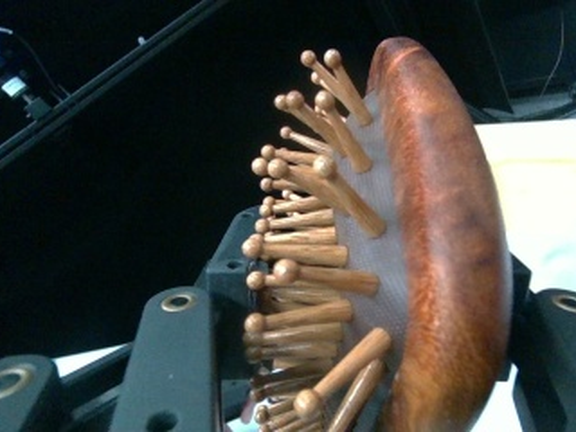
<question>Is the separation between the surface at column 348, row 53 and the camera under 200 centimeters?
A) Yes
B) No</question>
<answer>A) Yes</answer>
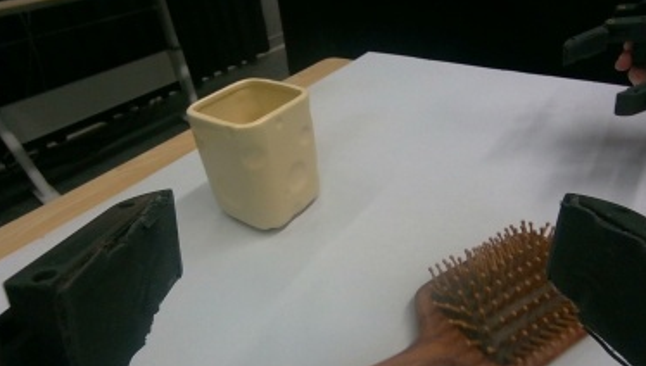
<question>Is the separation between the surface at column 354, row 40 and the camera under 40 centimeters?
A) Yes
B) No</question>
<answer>B) No</answer>
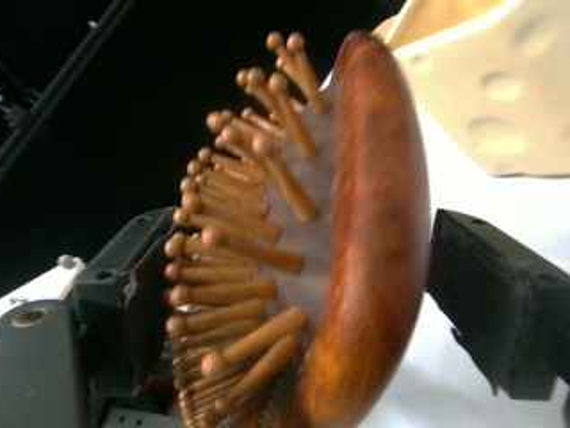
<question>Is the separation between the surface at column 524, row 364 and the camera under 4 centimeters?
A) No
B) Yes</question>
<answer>A) No</answer>
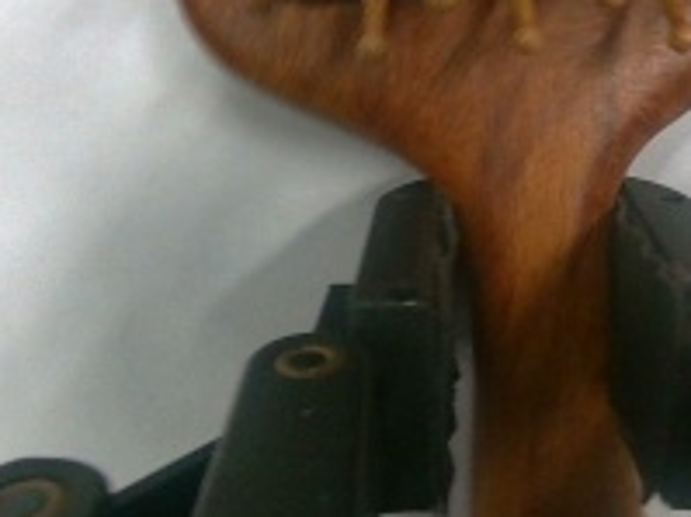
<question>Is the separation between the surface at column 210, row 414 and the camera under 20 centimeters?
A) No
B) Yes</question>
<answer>B) Yes</answer>
